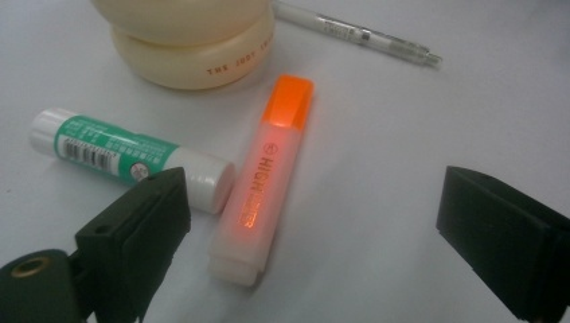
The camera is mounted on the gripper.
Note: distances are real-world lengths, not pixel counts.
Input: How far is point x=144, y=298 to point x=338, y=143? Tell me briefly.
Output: Straight-line distance, point x=144, y=298 to point x=338, y=143: 13.1 centimeters.
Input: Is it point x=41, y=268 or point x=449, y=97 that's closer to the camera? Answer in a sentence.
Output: Of the two, point x=41, y=268 and point x=449, y=97, the one nearest the camera is point x=41, y=268.
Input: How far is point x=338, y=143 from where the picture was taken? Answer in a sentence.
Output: The distance between the lens and point x=338, y=143 is 17.3 centimeters.
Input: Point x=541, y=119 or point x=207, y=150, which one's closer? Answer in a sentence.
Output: Between point x=207, y=150 and point x=541, y=119, the one closer to the camera is point x=207, y=150.
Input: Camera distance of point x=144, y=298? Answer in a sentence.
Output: The camera sees point x=144, y=298 at a depth of 6.8 centimeters.
